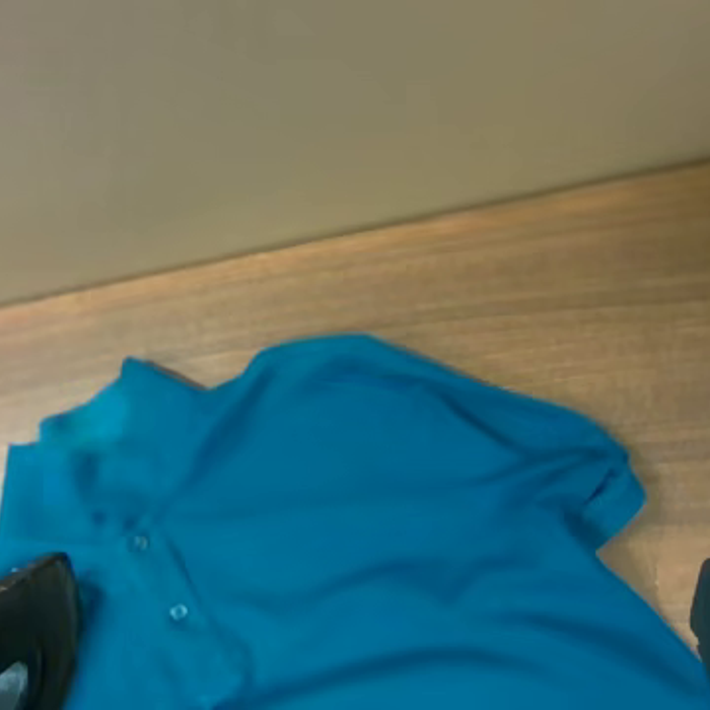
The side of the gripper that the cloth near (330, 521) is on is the left.
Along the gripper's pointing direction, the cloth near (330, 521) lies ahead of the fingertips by 287 mm.
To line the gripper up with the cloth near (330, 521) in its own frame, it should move 51 mm to the left and 222 mm down.
